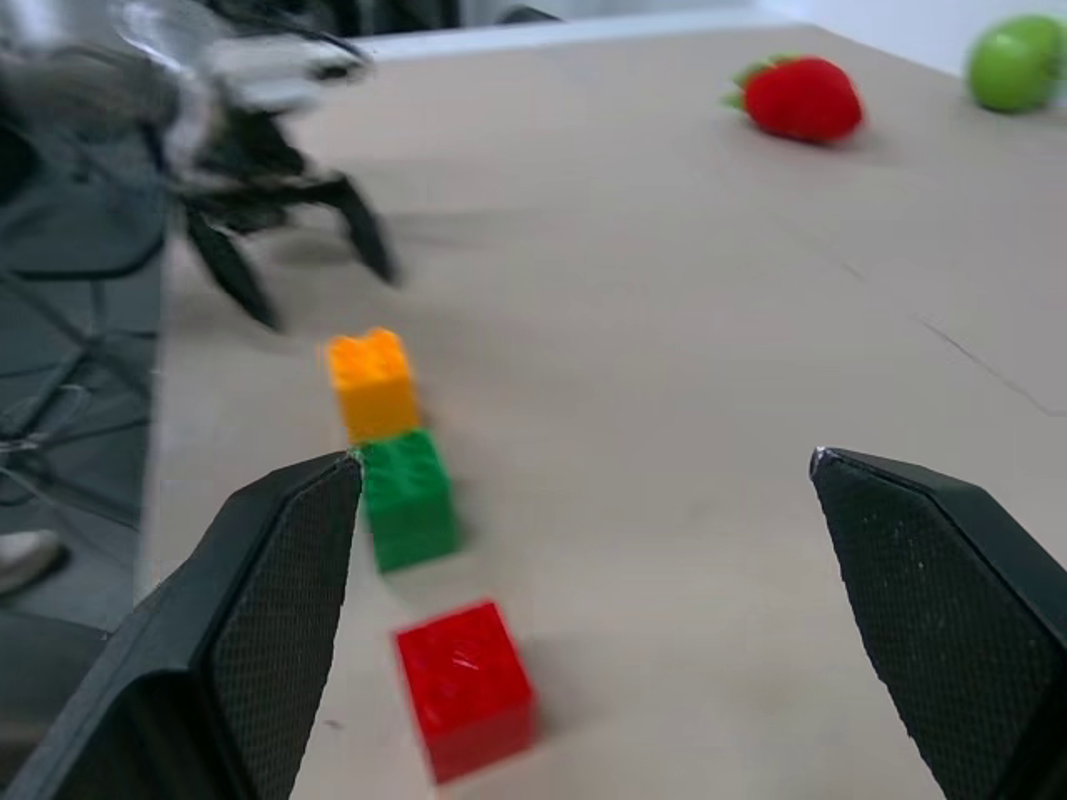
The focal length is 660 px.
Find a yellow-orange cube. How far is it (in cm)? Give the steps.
Position in the image: (372, 379)
Edge pixels: (337, 393), (412, 376)
Size in pixels = sqrt((412 - 337)^2 + (393 - 376)^2) = 77 px
Physical size: about 2.8 cm
Distance from the camera = focal length * physical size / size in pixels = 660 * 2.8 / 77 = 24.0 cm
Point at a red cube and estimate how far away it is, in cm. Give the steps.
Position in the image: (469, 684)
Edge pixels: (442, 618), (493, 760)
Size in pixels = sqrt((493 - 442)^2 + (760 - 618)^2) = 151 px
Physical size: about 4.0 cm
Distance from the camera = focal length * physical size / size in pixels = 660 * 4.0 / 151 = 17.5 cm
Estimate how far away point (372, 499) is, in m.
0.207
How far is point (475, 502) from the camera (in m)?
0.247
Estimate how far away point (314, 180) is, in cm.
36.2
